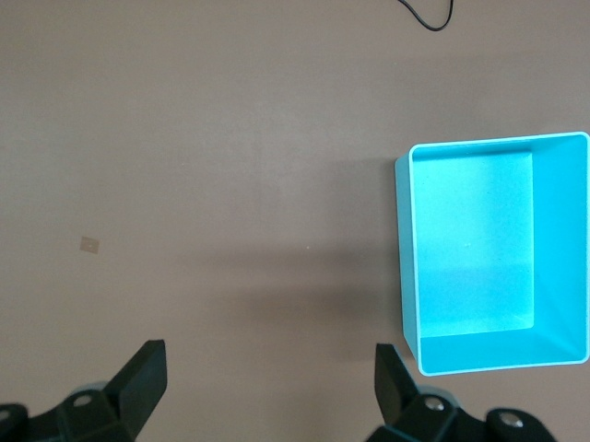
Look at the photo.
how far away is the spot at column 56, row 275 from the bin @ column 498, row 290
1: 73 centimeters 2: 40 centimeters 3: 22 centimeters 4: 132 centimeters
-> 1
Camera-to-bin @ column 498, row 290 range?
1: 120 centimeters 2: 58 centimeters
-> 2
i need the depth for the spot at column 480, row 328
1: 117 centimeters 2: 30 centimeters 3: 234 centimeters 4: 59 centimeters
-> 4
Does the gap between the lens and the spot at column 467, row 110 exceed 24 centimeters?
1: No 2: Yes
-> 2
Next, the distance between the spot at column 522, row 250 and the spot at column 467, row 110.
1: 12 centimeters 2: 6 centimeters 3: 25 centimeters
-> 3
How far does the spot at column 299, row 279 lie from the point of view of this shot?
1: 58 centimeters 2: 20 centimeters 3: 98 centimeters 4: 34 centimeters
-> 1
